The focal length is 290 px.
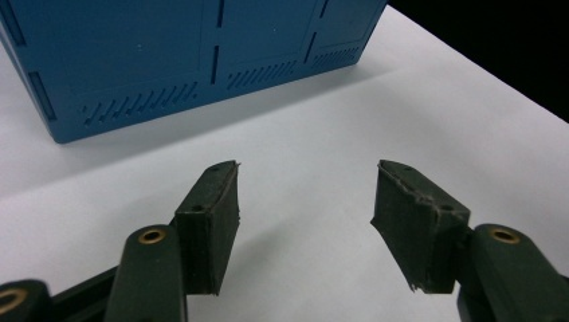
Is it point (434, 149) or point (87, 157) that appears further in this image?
point (434, 149)

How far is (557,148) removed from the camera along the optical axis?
287mm

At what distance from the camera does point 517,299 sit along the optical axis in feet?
0.157

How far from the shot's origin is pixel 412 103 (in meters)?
0.266

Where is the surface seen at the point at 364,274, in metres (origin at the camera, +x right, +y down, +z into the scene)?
(0.039, 0.055, 0.141)

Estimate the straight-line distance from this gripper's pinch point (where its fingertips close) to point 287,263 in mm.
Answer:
45

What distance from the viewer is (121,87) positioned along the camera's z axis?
14.1 centimetres

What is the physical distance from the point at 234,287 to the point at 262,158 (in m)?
0.075

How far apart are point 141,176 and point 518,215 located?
0.803 feet

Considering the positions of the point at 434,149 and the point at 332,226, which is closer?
the point at 332,226

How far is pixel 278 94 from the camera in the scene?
218mm

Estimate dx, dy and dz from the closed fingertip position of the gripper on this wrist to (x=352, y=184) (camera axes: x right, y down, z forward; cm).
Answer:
(3.2, 0.7, 6.5)

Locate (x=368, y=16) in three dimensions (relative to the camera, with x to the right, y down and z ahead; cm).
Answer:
(7.1, -12.1, 24.2)

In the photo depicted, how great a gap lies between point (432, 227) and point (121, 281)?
0.068 m

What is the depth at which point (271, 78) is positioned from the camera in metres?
0.214

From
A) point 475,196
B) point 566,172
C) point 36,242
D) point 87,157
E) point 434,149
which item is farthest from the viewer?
point 566,172

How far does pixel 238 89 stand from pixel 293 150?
58 millimetres

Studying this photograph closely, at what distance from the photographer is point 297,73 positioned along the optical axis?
231 millimetres

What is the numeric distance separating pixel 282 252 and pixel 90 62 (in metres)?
0.119

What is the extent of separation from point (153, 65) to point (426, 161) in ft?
0.622

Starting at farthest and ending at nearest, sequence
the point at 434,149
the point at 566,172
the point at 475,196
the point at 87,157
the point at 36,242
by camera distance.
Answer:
the point at 566,172, the point at 434,149, the point at 475,196, the point at 87,157, the point at 36,242

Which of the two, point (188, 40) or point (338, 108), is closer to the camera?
point (188, 40)

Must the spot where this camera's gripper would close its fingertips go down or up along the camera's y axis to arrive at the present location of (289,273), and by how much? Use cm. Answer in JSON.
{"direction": "down", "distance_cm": 4.3}

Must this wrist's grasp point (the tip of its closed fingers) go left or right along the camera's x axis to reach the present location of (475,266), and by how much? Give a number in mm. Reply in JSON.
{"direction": "right", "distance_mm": 31}

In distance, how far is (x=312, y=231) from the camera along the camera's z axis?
0.489ft

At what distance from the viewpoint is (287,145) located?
185mm

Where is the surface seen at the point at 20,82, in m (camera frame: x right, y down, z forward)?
(-0.147, -0.044, 0.161)
